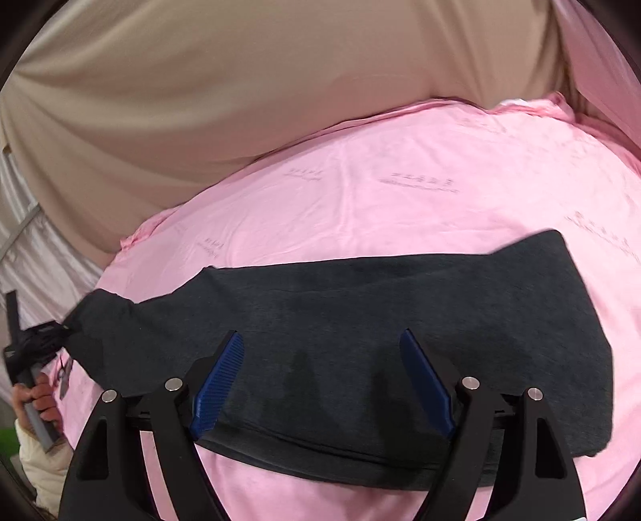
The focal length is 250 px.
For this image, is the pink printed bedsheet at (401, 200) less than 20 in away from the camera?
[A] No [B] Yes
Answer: [B] Yes
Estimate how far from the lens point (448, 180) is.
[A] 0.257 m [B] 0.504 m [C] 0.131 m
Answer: [A] 0.257 m
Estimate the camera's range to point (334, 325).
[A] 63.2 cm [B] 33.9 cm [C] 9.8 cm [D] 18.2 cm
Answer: [D] 18.2 cm
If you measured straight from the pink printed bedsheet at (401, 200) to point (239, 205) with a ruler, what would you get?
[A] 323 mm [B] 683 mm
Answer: [A] 323 mm
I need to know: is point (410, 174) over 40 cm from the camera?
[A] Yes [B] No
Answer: [B] No
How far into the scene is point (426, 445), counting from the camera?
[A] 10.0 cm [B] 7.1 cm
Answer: [A] 10.0 cm
